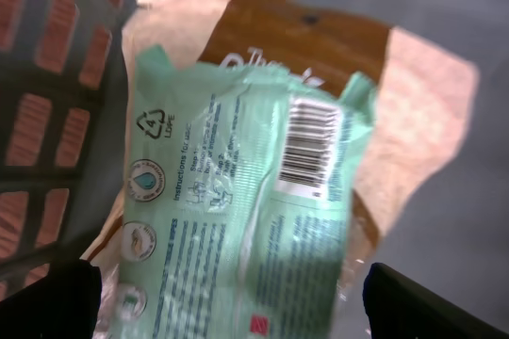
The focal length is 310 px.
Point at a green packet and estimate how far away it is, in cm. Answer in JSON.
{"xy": [249, 141], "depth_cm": 9.4}
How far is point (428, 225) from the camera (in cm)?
14.3
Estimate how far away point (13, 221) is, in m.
0.114
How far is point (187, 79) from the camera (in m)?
0.096
